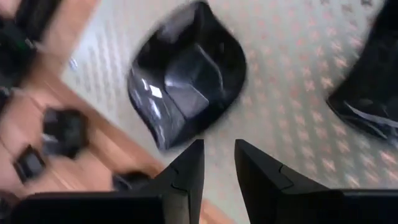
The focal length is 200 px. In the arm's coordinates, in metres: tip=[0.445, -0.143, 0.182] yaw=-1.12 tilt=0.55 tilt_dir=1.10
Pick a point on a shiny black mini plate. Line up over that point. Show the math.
Shiny black mini plate: at (186, 81)
Spot straight below the gripper: (236, 140)
Gap right in the image ~ -0.031 m
Gap up in the image ~ 0.043 m
Image right, in the arm's axes = (cos(yaw), sin(yaw)) = (cos(-1.12), sin(-1.12)) = (0.436, -0.900)
Image up, in the arm's axes = (-sin(yaw), cos(yaw)) = (0.900, 0.436)
Move = gap right * image right + gap up * image up = -0.031 * (0.436, -0.900) + 0.043 * (0.900, 0.436) = (0.025, 0.047) m
Goal = tip + move = (0.445, -0.143) + (0.025, 0.047) = (0.470, -0.096) m
Length of the move = sqrt(0.025**2 + 0.047**2) = 0.053 m
Lined up to begin with (within 0.02 m)? 0.053 >= 0.02, so no
